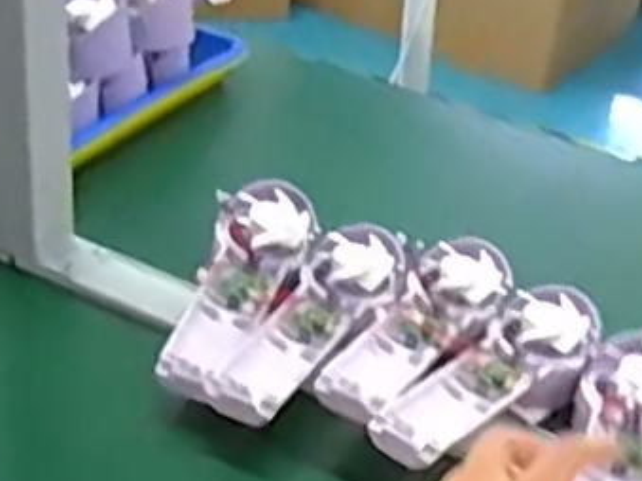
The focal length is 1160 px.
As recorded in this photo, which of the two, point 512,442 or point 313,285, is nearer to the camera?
point 512,442

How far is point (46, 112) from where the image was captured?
718 mm

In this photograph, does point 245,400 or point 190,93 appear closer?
point 245,400

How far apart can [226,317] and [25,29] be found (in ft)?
0.665

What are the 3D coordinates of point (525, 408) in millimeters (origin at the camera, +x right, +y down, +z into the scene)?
(116, 95, 653)

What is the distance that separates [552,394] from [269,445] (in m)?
0.165

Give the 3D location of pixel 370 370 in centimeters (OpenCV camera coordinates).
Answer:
(2.7, 7.1, 63.5)

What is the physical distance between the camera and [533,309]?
0.677 m

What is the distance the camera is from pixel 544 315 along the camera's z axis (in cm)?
67.4

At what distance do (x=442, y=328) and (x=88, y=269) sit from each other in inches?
9.48

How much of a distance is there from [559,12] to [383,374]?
2136 mm

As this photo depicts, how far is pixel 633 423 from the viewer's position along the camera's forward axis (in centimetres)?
61.5

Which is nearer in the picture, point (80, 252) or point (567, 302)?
point (567, 302)

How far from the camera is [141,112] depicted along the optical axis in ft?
2.992

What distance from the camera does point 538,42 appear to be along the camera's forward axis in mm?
2588

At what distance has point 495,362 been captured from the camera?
642 mm

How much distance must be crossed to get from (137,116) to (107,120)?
0.119 ft

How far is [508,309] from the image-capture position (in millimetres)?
690

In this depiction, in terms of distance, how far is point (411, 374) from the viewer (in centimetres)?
63.9

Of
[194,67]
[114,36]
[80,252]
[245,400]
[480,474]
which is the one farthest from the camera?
[194,67]

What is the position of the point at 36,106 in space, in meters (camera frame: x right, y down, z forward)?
(-0.171, -0.080, 0.709)

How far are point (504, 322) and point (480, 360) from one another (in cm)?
4.6

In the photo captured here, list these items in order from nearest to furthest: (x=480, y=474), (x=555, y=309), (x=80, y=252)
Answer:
(x=480, y=474)
(x=555, y=309)
(x=80, y=252)
